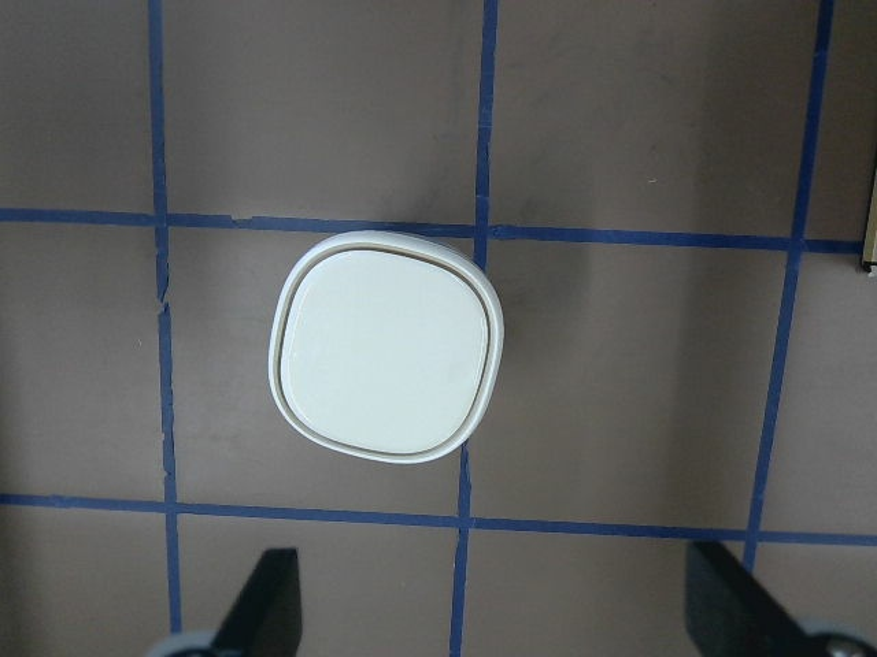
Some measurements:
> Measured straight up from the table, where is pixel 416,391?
Its height is 0.138 meters.
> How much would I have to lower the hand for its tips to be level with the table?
The drop is 0.341 meters.
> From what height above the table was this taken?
The camera is at 0.486 meters.
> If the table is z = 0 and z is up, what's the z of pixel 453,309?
It's 0.139 meters up.
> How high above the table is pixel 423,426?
It's 0.138 meters up.
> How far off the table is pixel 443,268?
Its height is 0.138 meters.
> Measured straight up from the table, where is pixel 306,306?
Its height is 0.140 meters.
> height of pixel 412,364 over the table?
Its height is 0.139 meters.
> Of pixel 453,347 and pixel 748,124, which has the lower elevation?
It's pixel 748,124.
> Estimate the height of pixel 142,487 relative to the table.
Its height is 0.000 meters.
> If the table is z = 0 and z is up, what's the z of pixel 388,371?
It's 0.139 meters up.
